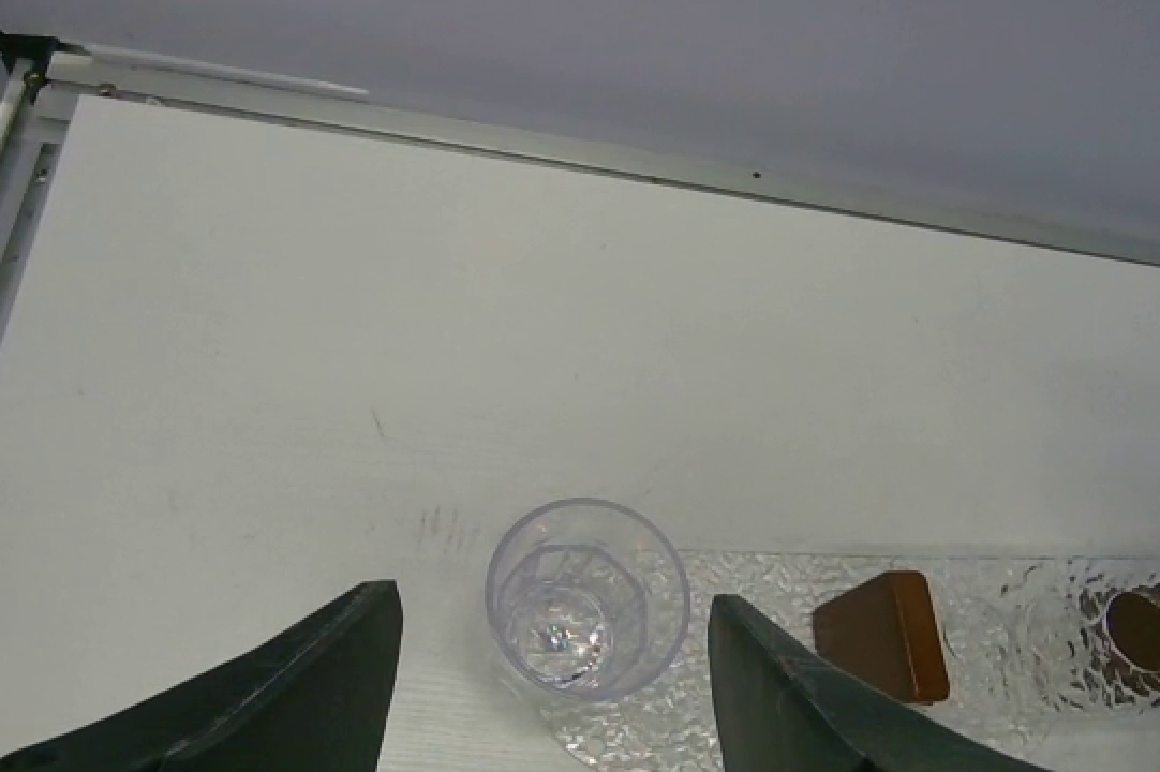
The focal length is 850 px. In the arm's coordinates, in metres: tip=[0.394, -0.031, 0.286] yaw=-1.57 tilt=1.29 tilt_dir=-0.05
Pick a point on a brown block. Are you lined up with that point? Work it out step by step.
Brown block: pixel (875, 631)
Where the gripper would land, going straight down: (462, 769)
Gap right in the image ≈ 0.180 m
Gap up in the image ≈ 0.061 m
Image right, in the arm's axes = (cos(yaw), sin(yaw)) = (cos(-1.57), sin(-1.57)) = (0.001, -1.000)
Image up, in the arm's axes = (-sin(yaw), cos(yaw)) = (1.000, 0.001)
Move = gap right × image right + gap up × image up = 0.180 × (0.001, -1.000) + 0.061 × (1.000, 0.001) = (0.061, -0.180) m
Goal = tip + move = (0.394, -0.031) + (0.061, -0.180) = (0.455, -0.211) m
Distance to move = √(0.061² + (-0.180)²) = 0.190 m
Lined up (within 0.02 m)? 0.190 ≥ 0.02, so no
